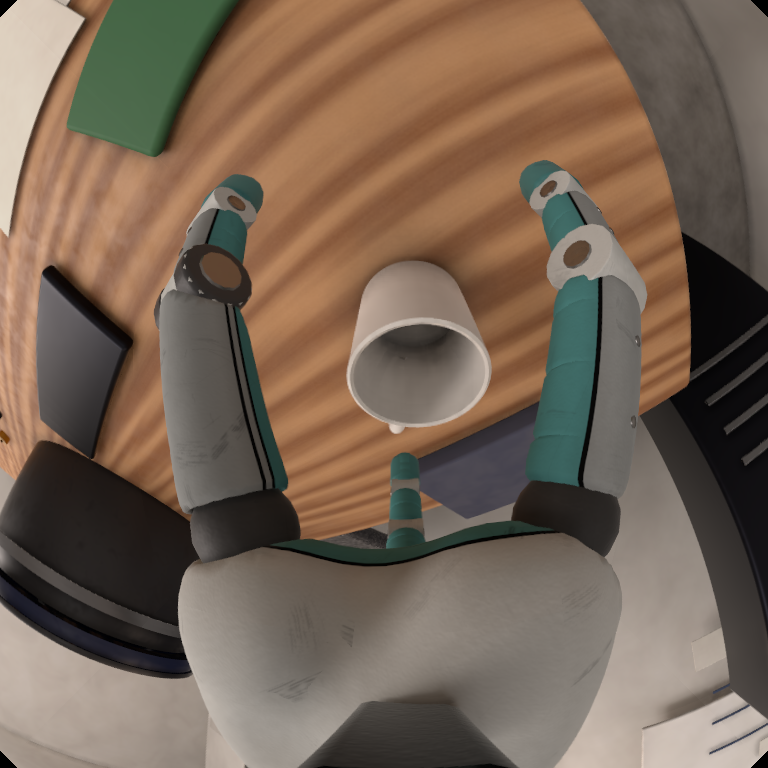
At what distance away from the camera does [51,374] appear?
0.30m

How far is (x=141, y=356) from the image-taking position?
0.30 m

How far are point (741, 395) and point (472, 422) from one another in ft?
2.50

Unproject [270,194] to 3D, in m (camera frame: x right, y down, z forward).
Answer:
(-0.085, -0.141, 0.200)

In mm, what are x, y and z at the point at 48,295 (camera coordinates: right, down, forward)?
(-389, -103, 213)

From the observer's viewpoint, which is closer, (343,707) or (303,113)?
(343,707)

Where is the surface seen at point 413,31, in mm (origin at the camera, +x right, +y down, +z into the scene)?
(19, -229, 116)

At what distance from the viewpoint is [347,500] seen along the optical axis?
1.673ft

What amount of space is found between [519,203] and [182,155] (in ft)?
0.86

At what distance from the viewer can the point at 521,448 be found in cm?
35.5

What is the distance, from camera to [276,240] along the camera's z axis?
0.740 ft

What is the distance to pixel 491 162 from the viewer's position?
0.18 meters

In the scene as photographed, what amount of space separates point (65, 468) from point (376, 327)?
80.9cm

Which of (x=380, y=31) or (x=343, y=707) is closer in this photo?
(x=343, y=707)

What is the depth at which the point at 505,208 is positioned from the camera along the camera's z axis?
20.4 centimetres

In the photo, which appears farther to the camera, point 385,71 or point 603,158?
point 603,158

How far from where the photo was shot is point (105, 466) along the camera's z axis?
0.52 m

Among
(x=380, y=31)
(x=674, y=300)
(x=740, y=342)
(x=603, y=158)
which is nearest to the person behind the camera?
(x=380, y=31)

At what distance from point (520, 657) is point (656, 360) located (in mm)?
425

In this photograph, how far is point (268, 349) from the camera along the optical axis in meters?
0.30

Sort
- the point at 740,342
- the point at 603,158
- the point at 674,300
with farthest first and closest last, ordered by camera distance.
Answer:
the point at 740,342 → the point at 674,300 → the point at 603,158

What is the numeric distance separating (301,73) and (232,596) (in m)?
0.26

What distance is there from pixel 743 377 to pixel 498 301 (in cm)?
80.1
